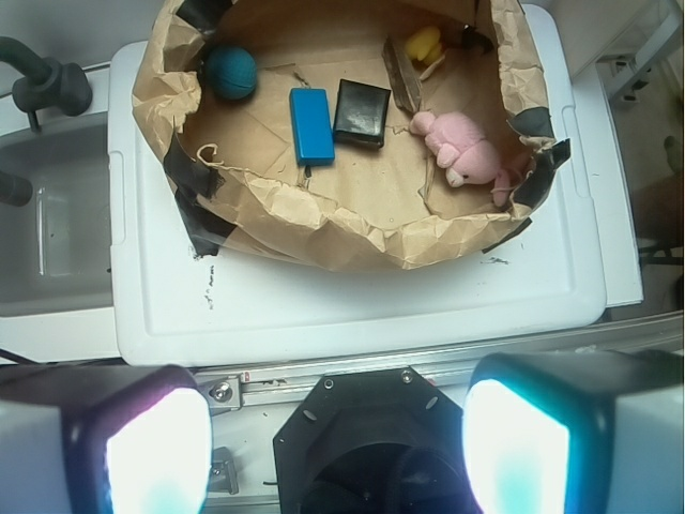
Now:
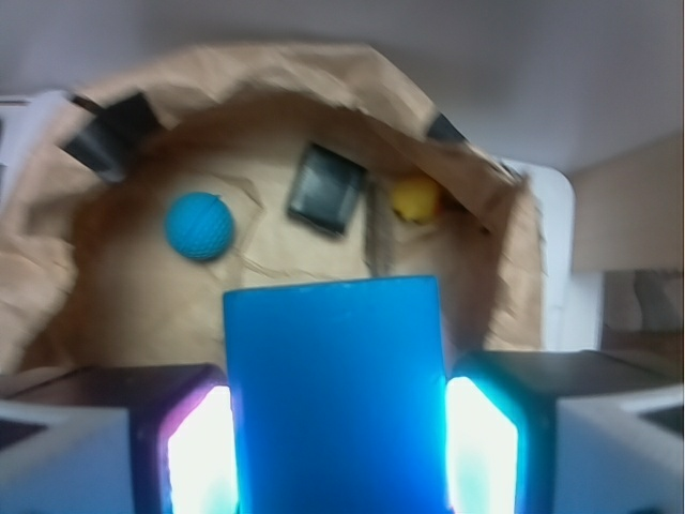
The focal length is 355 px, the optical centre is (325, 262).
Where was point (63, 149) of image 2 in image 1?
[175, 14]
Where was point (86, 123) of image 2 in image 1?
out of view
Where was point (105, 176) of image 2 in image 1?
[205, 30]
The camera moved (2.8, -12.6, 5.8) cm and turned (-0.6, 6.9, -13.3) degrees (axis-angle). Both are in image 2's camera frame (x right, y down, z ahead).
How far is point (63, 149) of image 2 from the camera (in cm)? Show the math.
Same point in image 1: (175, 14)
Lens distortion: too large to triangulate
Estimated depth ≈ 13.2 cm
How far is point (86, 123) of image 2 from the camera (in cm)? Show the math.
Same point in image 1: out of view, so can't triangulate
Estimated depth ≈ 13.5 cm
